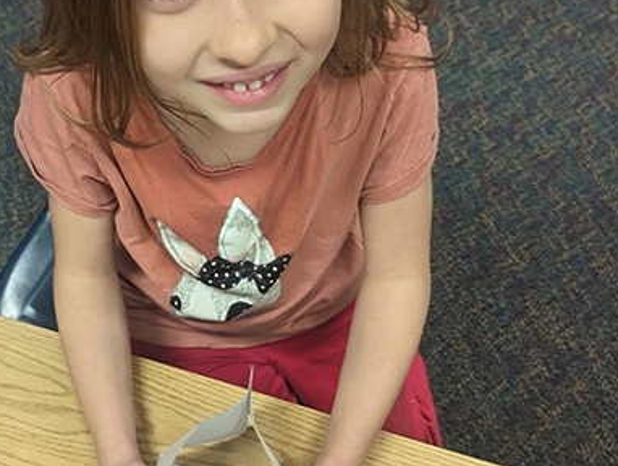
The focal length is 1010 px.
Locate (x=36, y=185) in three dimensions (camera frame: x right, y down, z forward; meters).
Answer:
(-0.47, -0.08, 1.68)

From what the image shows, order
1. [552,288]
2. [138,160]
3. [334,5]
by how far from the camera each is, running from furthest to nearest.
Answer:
[552,288] > [138,160] > [334,5]

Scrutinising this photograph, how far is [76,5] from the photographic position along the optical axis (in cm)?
68

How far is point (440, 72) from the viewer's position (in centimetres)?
186

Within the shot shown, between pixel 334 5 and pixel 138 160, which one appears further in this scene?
pixel 138 160

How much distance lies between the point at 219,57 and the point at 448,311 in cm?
102

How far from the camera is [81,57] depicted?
0.73m

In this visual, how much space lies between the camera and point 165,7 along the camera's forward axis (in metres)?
0.63

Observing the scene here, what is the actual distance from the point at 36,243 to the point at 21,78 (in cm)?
87

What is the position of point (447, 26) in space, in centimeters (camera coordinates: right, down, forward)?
(25, -37, 187)

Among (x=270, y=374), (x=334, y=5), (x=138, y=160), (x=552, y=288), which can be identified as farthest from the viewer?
(x=552, y=288)

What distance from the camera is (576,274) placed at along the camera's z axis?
163 cm

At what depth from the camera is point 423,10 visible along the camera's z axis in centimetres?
85

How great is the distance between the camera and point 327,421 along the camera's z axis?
75 centimetres

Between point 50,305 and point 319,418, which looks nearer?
point 319,418

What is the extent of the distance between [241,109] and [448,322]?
96 centimetres

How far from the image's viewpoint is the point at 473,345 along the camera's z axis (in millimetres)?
1563

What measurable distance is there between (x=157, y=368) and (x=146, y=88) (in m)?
0.22

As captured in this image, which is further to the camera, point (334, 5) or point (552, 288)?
point (552, 288)

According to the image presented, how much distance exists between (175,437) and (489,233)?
3.31 feet

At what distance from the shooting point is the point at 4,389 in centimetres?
73

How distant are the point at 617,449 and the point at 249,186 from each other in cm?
89

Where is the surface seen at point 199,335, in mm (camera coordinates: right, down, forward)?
(-107, 100, 981)
